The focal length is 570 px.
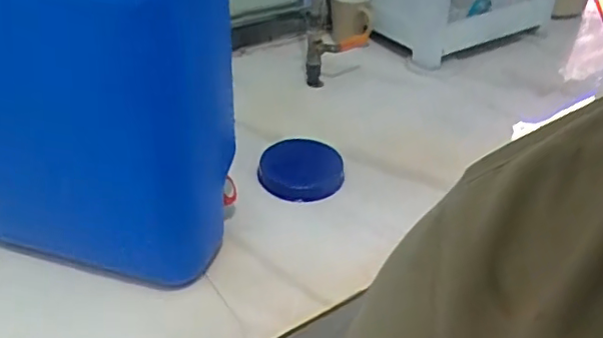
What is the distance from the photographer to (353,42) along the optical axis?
3.590ft

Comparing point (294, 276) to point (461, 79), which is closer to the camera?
point (294, 276)

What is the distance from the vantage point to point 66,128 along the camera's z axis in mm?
535

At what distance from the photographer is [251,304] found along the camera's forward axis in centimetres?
65.0

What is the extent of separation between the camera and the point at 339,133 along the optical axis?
126.5 cm

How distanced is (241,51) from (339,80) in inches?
7.95

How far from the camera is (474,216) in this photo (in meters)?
0.197

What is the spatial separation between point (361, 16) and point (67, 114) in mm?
828

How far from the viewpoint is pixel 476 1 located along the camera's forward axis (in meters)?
1.130

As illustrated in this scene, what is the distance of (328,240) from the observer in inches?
30.15

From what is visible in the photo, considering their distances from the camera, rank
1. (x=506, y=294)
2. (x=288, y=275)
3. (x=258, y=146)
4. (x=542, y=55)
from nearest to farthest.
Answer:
(x=506, y=294)
(x=288, y=275)
(x=258, y=146)
(x=542, y=55)

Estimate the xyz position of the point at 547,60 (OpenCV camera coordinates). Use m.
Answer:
(0.534, -0.236, 1.244)

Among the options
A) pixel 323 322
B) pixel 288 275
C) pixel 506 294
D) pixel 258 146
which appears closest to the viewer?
pixel 506 294

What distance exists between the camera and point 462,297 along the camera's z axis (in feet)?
0.621

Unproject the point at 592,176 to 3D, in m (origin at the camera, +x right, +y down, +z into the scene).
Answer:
(0.094, 0.002, 0.186)

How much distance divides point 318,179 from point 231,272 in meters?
0.183

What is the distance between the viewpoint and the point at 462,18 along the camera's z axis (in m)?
1.105

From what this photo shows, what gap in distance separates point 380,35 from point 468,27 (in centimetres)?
21.0

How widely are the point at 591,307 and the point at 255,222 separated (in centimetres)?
59.5

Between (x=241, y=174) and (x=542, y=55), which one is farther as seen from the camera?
(x=542, y=55)

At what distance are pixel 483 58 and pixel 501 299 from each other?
3.525 ft

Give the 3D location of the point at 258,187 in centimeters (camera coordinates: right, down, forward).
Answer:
(-5.9, 2.6, 79.6)

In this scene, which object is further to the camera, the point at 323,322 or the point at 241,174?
the point at 241,174
